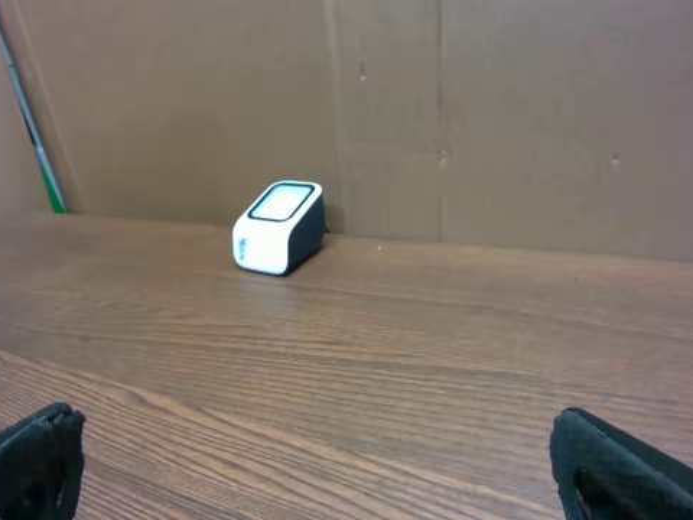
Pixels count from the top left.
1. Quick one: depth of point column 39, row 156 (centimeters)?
99.9
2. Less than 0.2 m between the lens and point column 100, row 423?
no
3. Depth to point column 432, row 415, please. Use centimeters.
35.9
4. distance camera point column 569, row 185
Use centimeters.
56.0
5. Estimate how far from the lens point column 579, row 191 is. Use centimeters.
55.8
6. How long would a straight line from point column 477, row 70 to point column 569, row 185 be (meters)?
0.174
